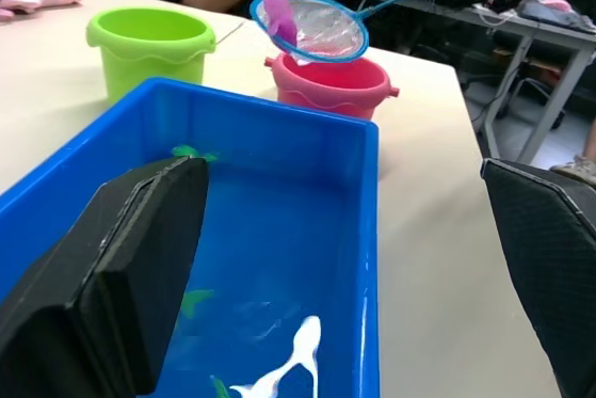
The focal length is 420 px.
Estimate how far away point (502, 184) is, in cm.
9.2
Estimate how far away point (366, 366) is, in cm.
17.1
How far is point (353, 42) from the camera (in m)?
0.36
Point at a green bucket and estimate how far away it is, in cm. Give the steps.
Position in the image: (144, 42)
Endpoints: (103, 58), (213, 34)
Size in pixels = √((213 - 103)² + (58 - 34)²) = 113 px
Real size ≈ 10.4 cm
Distance = focal length · real size / size in pixels = 420 · 10.4 / 113 = 38.7 cm
